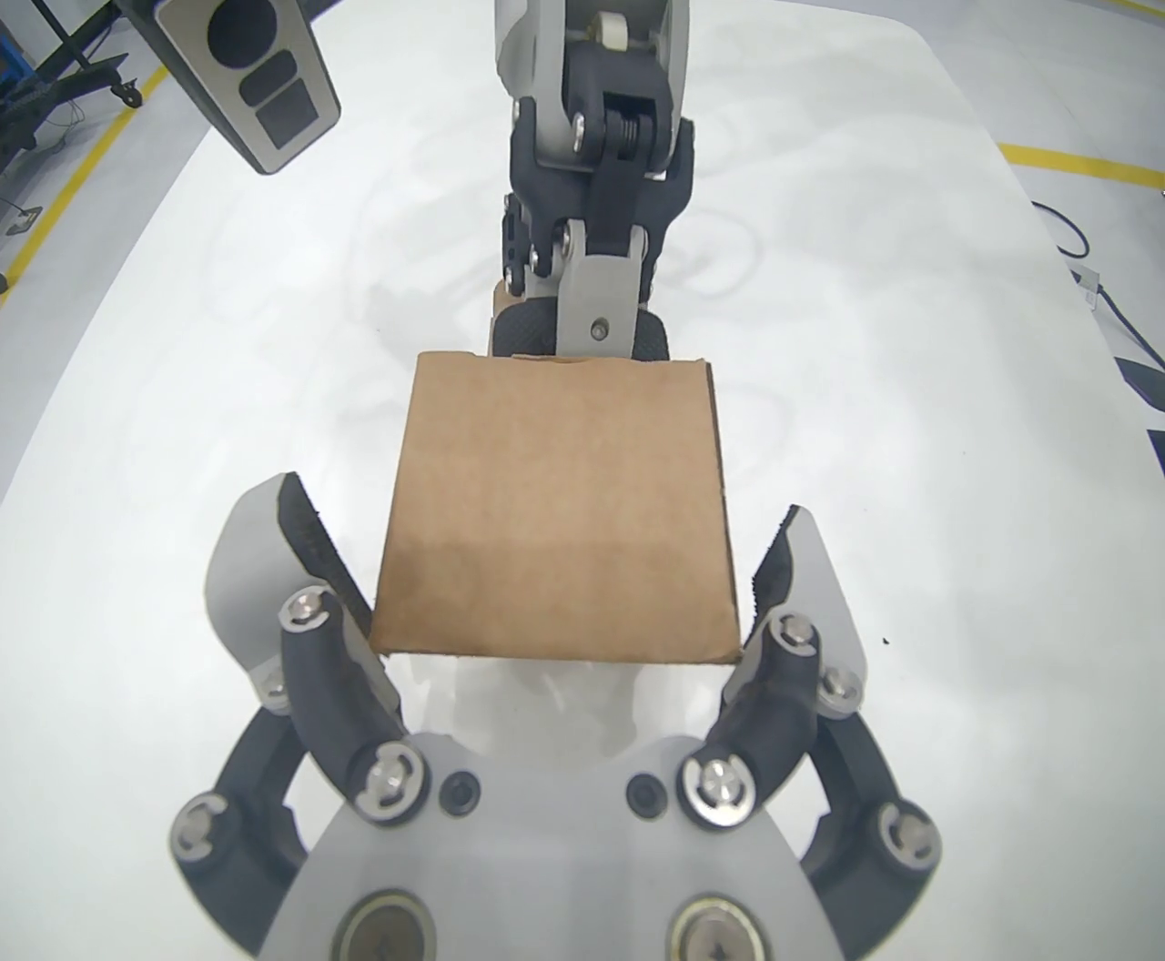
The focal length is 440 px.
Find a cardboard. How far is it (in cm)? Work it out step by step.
Position in the image: (560, 521)
Endpoints: (393, 502), (725, 514)
Size in pixels = √((725 - 393)² + (514 - 502)²) = 332 px
Physical size ≈ 7.9 cm
Depth = focal length · physical size / size in pixels = 440 · 7.9 / 332 = 10.5 cm
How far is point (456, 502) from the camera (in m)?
0.11
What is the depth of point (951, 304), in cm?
22.7
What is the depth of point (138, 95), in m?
1.51
